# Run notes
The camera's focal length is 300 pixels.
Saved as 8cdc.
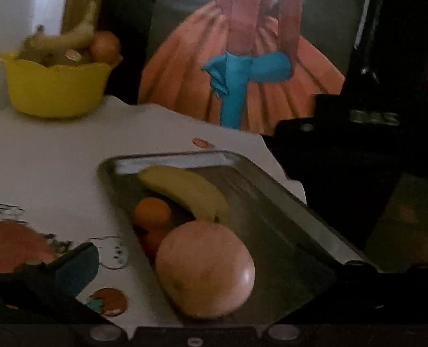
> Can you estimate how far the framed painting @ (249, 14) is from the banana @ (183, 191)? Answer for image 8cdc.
0.647 m.
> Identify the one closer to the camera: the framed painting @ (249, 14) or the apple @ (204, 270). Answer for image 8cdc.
The apple.
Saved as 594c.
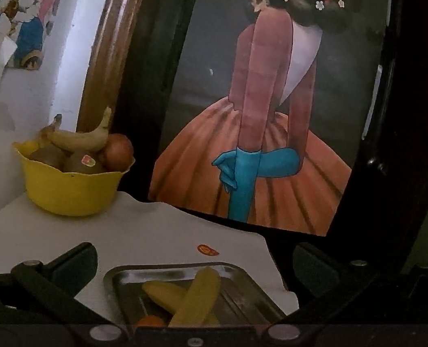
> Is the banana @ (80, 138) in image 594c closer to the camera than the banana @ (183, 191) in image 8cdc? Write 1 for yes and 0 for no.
0
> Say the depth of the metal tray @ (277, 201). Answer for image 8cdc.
0.362 m.
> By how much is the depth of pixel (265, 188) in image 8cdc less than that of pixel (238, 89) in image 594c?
0.439 m.
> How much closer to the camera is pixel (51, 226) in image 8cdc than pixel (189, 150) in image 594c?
0.616 m.
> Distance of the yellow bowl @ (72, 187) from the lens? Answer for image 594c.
0.431 m.
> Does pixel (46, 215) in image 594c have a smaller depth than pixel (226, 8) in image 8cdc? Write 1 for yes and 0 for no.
1
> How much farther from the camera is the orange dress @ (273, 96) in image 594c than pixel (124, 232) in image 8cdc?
0.571 m.
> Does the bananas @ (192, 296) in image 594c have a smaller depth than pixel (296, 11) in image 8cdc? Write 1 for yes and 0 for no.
1
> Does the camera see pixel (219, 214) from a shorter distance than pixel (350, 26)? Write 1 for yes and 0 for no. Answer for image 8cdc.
1
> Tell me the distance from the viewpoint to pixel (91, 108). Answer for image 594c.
0.584 m.
